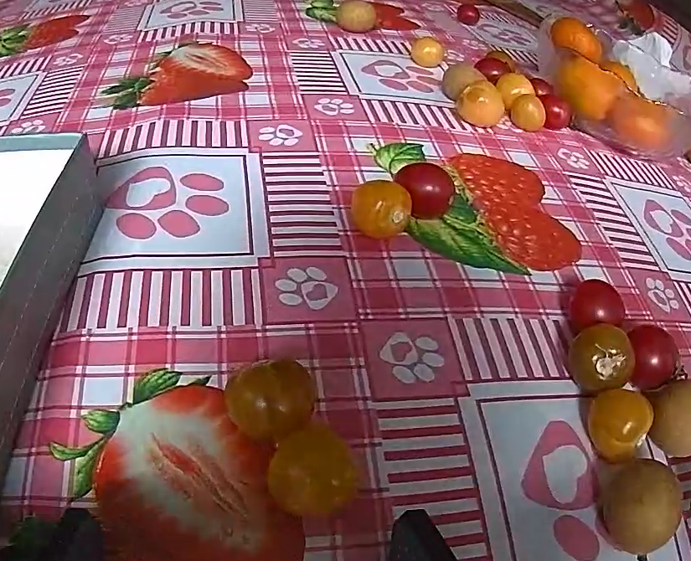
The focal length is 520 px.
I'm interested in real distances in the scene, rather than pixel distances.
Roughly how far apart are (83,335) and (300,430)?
0.246ft

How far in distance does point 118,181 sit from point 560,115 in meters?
0.235

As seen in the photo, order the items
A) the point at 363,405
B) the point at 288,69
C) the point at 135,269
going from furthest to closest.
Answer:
the point at 288,69 > the point at 135,269 > the point at 363,405

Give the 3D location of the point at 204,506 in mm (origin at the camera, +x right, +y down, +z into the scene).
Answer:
(-34, 55, 114)

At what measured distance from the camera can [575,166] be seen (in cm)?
25.5

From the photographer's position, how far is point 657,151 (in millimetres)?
264

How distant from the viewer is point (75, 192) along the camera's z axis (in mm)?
151

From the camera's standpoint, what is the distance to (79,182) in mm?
153

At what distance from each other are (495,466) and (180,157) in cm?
16.9

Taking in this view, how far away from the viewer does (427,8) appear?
0.415 m

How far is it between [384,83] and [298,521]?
242mm

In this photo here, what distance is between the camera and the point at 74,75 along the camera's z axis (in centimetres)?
26.5

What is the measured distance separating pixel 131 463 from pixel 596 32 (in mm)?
393

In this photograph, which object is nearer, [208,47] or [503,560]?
[503,560]

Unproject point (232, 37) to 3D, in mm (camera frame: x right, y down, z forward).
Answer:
(-66, -164, 311)

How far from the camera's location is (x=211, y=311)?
156 mm

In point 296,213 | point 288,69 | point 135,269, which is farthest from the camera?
point 288,69

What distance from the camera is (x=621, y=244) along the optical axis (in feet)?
0.709

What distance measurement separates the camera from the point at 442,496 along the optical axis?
12.6cm

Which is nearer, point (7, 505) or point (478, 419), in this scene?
point (7, 505)

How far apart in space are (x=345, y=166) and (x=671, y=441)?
6.39 inches

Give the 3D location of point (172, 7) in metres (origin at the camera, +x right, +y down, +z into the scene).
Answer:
(-0.122, -0.223, 0.353)

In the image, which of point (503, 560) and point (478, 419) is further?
point (478, 419)
